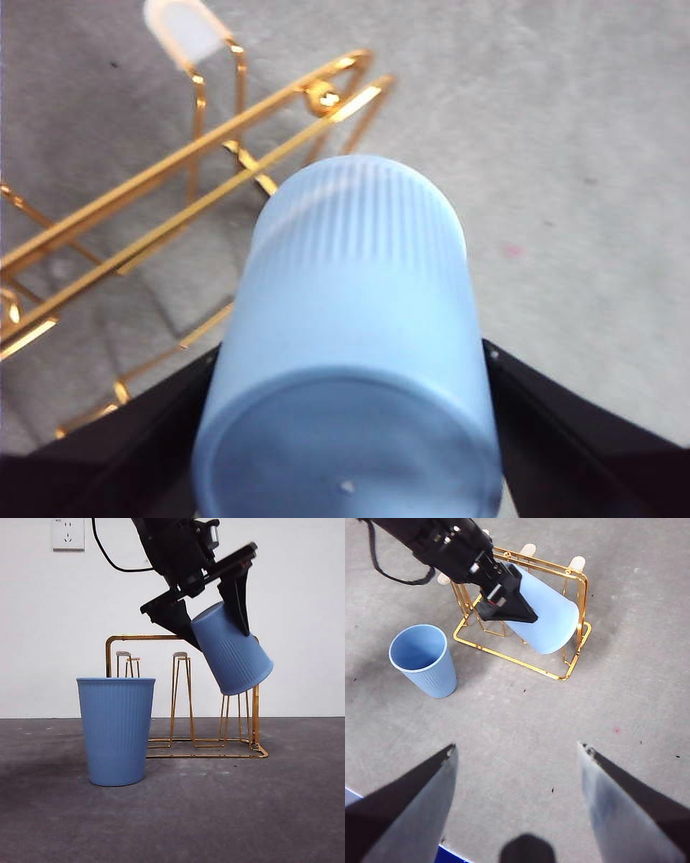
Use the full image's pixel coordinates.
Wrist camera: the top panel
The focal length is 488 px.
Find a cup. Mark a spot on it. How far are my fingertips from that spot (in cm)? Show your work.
Where the fingertips would meet: pixel (352, 359), depth ≈ 13.3 cm
Cup: pixel (355, 324), depth ≈ 8.9 cm
Ahead = object depth - fingertip depth = 8.9 - 13.3 = -4.4 cm
Right of the fingertips ≈ 0.0 cm
Down from the fingertips ≈ -1.5 cm
Straight-line distance = √(ahead² + right² + down²) = √((-4.4)² + 0.0² + (-1.5)²) = 4.6 cm
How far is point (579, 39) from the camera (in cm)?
39.8
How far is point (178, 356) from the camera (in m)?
0.27
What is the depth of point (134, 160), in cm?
28.9
